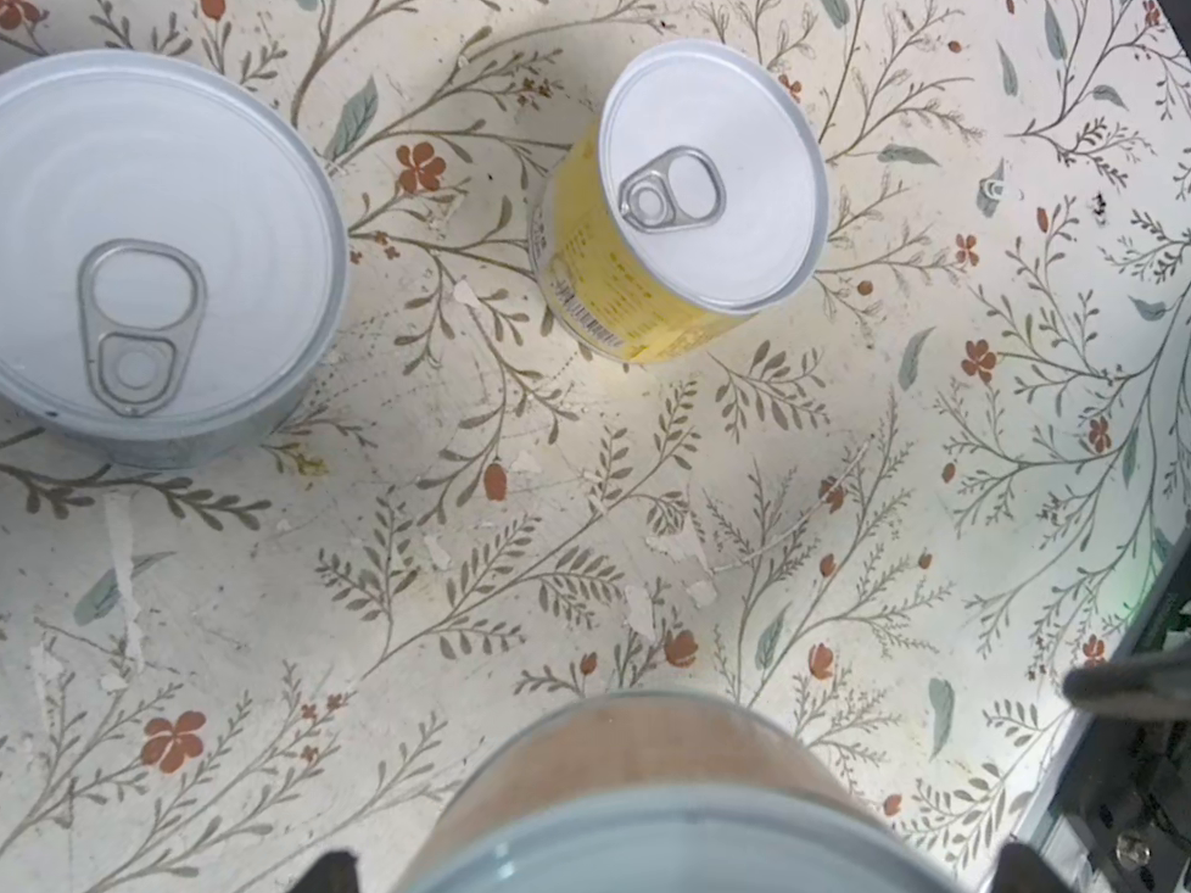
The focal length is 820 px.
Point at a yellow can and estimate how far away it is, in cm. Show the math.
Position in the image: (681, 215)
Endpoints: (585, 139), (792, 294)
Span in the image = sqrt((792 - 585)^2 + (294 - 139)^2) = 259 px
Physical span: about 7.1 cm
Distance from the camera = focal length * physical span / span in the image = 820 * 7.1 / 259 = 22.5 cm
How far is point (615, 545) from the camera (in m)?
0.266
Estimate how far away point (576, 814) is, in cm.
6.6
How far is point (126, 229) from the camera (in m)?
0.165
